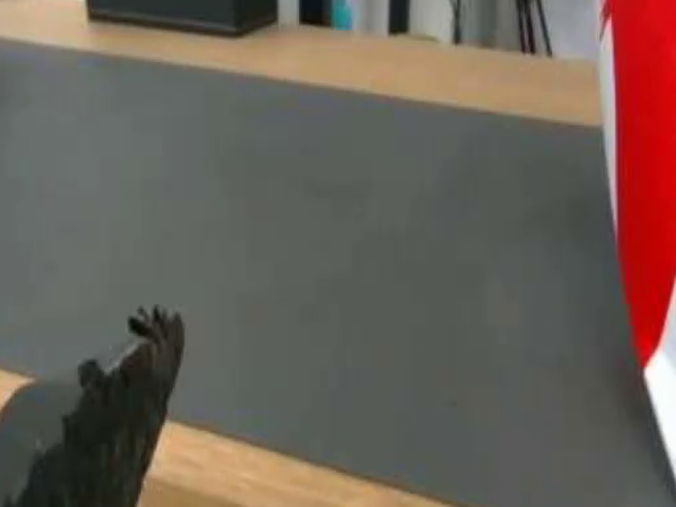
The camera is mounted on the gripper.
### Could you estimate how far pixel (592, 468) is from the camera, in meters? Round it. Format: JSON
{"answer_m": 0.22}

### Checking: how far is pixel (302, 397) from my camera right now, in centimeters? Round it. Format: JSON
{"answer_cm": 25}

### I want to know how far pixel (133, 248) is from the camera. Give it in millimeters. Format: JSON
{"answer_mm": 357}

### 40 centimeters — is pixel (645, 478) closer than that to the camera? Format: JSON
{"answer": true}

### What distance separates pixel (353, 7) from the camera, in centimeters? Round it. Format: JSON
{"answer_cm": 138}

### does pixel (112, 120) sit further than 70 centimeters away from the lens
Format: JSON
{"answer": false}

